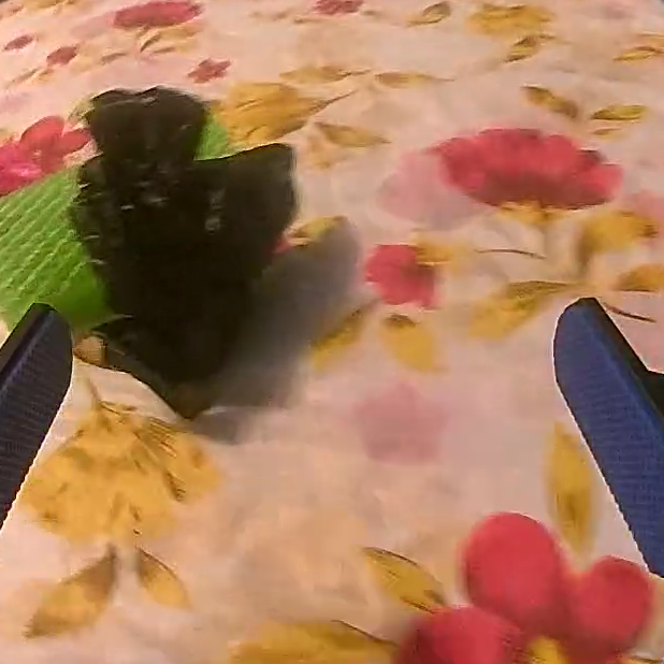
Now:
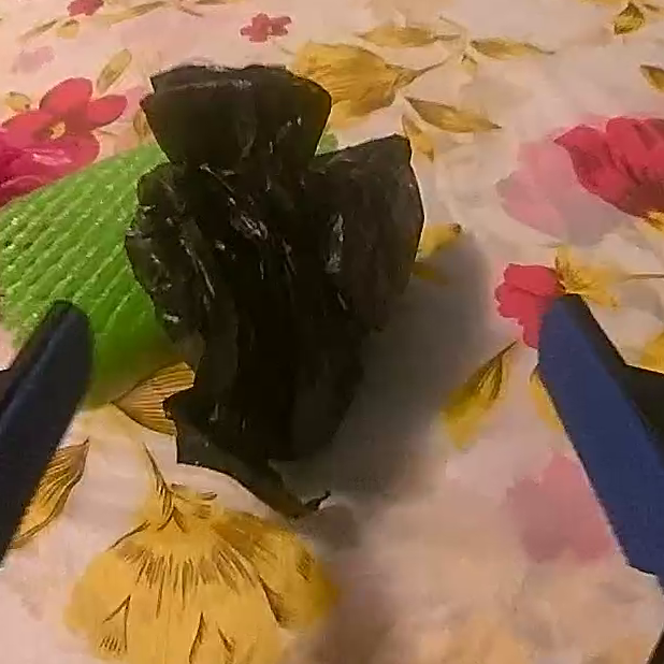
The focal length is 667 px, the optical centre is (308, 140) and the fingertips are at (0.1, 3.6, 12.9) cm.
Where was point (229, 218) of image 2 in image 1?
[139, 193]
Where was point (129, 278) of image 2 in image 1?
[79, 250]
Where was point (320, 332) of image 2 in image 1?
[211, 285]
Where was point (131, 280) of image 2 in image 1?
[80, 251]
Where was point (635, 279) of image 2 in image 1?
[484, 253]
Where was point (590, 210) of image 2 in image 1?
[454, 202]
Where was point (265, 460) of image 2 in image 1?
[174, 381]
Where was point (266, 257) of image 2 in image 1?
[160, 220]
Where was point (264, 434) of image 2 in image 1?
[165, 357]
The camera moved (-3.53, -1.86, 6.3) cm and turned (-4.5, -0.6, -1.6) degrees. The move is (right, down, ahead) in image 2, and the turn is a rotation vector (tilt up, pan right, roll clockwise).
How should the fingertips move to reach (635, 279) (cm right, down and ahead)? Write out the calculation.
Match in image 1: (484, 253)
Lens distortion: too large to triangulate
Depth ≈ 19.5 cm
Right of the camera ≈ 10.6 cm
Down from the camera ≈ 4.5 cm
From the fingertips = (right, down, depth) - fingertips = (10.6, 4.5, 19.5) - (0.1, 3.6, 12.9) = (10.5, 0.9, 6.6) cm
Between the fingers? no
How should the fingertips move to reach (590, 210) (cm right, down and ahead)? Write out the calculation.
Match in image 1: (454, 202)
Lens distortion: too large to triangulate
Depth ≈ 22.3 cm
Right of the camera ≈ 10.1 cm
Down from the camera ≈ 2.5 cm
From the fingertips = (right, down, depth) - fingertips = (10.1, 2.5, 22.3) - (0.1, 3.6, 12.9) = (10.0, -1.1, 9.4) cm
Between the fingers? no
